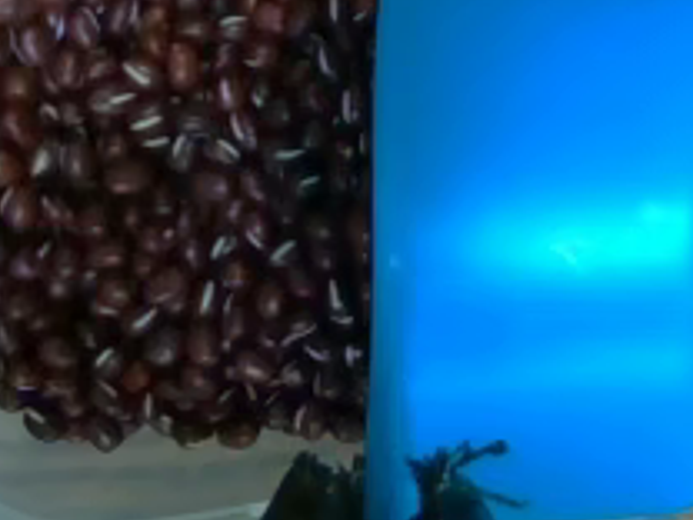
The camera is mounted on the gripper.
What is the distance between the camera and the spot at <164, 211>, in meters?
about 0.179 meters
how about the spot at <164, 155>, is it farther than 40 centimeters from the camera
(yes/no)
no
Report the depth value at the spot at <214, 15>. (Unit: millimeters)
about 176 millimeters
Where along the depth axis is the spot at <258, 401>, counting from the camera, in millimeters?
about 187 millimeters
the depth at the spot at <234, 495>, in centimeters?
about 19.2 centimeters
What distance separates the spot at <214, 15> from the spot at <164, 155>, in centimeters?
about 2.4 centimeters
